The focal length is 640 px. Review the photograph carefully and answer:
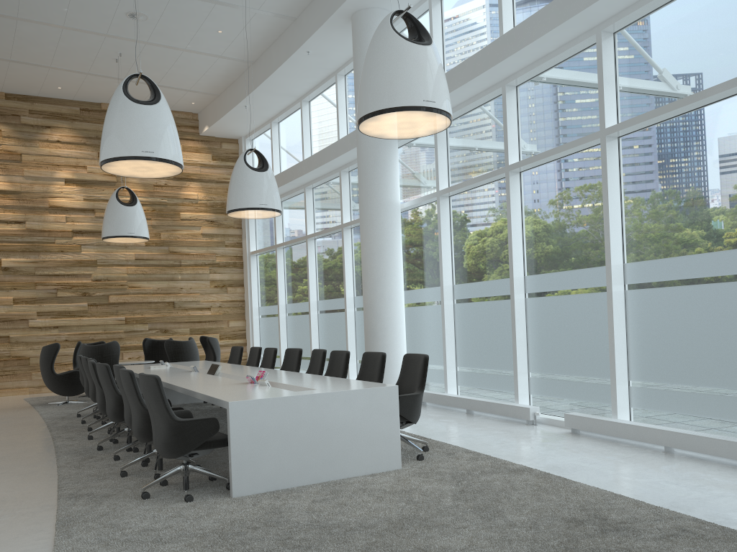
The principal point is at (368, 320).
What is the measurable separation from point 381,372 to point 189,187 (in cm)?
1093

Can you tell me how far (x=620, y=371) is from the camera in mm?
6612

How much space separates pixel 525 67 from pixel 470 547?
609cm

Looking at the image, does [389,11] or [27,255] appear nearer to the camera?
[389,11]

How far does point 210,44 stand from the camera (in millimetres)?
12148

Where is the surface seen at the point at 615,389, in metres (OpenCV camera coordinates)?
(2.55, 0.72, 6.60)

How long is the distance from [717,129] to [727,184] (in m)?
0.50

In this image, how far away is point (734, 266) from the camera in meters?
5.53

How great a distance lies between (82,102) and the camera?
1481cm

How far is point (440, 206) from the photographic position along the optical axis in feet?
31.0

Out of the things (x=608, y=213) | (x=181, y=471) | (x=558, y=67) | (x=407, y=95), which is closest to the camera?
(x=181, y=471)

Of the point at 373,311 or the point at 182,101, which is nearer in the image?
the point at 373,311

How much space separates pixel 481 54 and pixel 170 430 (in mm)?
5841

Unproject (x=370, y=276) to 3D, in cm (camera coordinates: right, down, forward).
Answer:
(3, -68, 990)

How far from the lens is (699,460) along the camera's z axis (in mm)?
5461

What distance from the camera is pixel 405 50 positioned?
5.50 meters

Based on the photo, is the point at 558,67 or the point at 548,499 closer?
the point at 548,499

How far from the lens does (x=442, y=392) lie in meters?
9.84

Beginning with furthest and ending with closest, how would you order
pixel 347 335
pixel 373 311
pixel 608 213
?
pixel 347 335, pixel 373 311, pixel 608 213

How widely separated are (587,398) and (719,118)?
3.15m

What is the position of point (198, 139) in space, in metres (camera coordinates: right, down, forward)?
(-4.26, -4.52, 15.98)

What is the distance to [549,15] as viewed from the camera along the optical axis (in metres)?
6.73

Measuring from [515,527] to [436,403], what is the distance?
5447 mm
